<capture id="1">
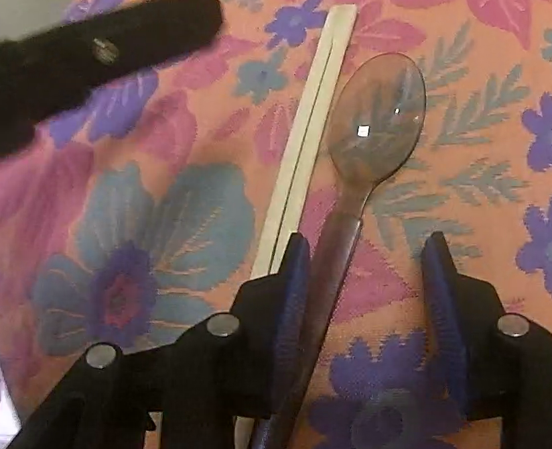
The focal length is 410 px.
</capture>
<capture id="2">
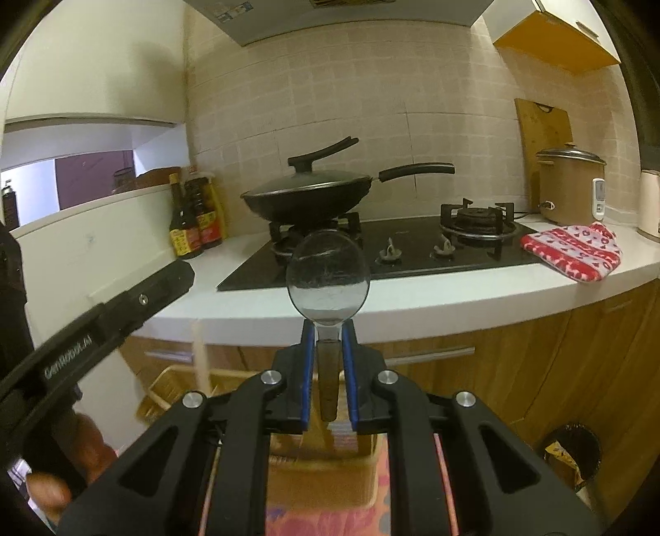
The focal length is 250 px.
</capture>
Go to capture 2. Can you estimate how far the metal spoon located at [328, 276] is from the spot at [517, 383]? ~50.0 centimeters
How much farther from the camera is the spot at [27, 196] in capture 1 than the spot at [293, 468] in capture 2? 10.6 centimeters
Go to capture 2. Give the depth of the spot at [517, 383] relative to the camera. ~36.1 centimeters
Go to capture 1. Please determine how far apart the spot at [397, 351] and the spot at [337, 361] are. ~1.9 centimeters
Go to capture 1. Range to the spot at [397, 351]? ~11.8 centimeters
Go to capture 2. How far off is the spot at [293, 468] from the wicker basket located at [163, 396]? ~14.0 centimeters
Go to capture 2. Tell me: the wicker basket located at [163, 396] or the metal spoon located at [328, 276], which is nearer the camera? the metal spoon
